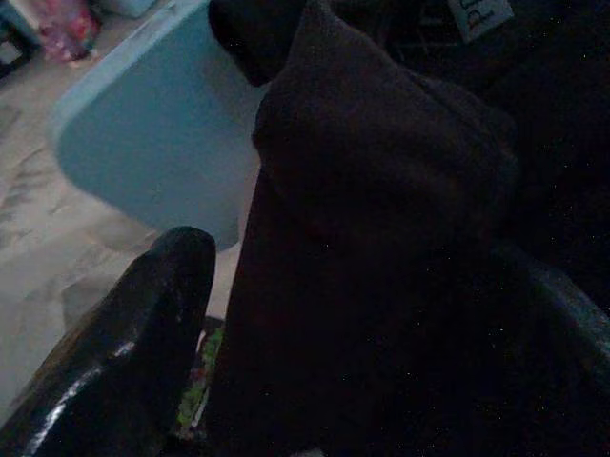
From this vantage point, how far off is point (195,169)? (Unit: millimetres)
Close to 277 mm.

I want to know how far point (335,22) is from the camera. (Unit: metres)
Looks like 0.095 m.

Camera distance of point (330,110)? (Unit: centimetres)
Around 8.9 cm.

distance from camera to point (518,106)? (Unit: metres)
The camera is 0.097 m from point (518,106).

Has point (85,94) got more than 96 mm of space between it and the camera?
Yes

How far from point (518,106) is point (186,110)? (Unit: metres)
approx 0.208 m

